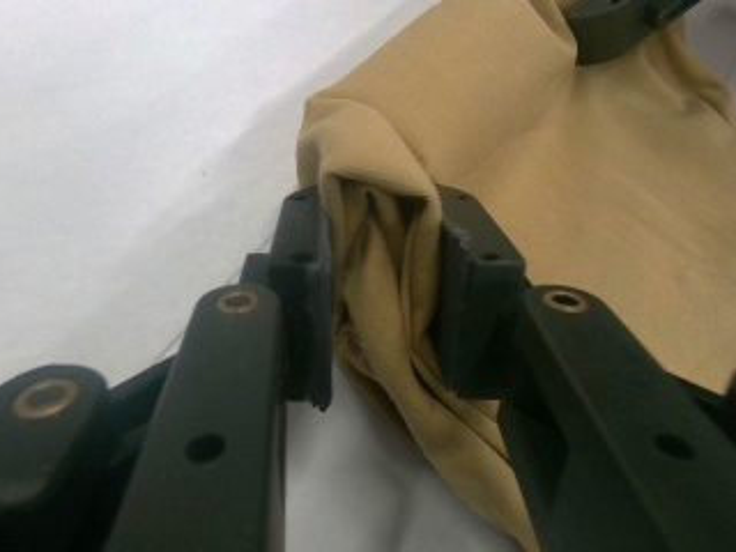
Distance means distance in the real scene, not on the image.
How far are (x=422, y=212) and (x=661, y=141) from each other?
134 mm

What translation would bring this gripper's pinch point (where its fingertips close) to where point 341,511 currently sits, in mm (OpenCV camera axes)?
(-5, 56, 0)

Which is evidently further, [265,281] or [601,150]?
[601,150]

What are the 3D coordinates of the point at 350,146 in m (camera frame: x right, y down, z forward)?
(-0.003, -0.023, 0.089)

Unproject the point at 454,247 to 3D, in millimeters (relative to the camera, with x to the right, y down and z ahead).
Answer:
(14, -5, 85)

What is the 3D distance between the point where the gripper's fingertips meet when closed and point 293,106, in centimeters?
6.4

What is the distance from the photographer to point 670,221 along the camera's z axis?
6.45 inches

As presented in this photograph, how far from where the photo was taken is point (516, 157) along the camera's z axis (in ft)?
0.476

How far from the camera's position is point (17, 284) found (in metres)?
0.106

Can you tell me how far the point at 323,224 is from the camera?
0.289ft

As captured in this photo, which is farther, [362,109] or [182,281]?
[182,281]

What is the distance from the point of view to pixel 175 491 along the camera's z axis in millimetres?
45

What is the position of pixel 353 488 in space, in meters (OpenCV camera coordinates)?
(-0.003, 0.047, 0.111)

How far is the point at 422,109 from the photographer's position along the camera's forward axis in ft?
0.336

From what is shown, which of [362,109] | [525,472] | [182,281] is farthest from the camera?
[182,281]

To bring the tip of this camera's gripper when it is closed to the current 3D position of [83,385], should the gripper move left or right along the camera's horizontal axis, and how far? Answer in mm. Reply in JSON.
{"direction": "left", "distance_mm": 33}

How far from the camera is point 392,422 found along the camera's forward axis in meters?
0.113

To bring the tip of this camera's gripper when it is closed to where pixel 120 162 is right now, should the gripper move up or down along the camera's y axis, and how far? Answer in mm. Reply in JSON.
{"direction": "up", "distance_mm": 25}

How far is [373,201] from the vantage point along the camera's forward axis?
0.308 ft

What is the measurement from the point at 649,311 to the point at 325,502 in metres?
0.102

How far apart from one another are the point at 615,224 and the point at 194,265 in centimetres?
12.2

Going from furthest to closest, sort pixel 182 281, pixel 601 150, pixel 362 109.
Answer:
pixel 601 150 > pixel 182 281 > pixel 362 109

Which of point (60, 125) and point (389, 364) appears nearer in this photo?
point (389, 364)

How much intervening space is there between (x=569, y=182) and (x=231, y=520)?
14.3cm

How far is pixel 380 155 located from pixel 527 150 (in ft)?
0.254

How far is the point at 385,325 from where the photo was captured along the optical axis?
92mm
